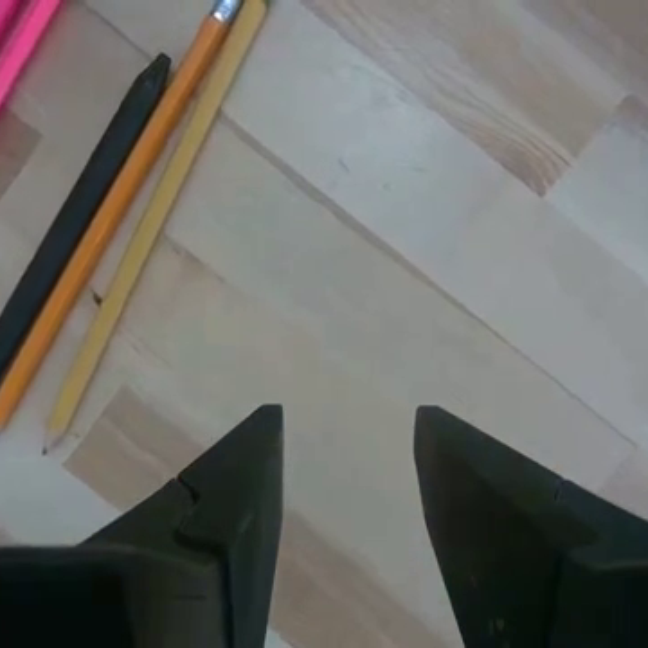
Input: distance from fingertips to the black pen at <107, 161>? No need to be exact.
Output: approx. 14cm
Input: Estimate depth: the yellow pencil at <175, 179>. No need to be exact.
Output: approx. 20cm
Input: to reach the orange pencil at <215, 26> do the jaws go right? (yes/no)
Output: no
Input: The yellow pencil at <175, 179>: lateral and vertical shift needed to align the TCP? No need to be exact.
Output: left 5cm; up 3cm
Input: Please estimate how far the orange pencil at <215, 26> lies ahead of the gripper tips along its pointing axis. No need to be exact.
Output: approx. 12cm
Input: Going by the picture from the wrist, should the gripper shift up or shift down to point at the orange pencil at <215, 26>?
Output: up
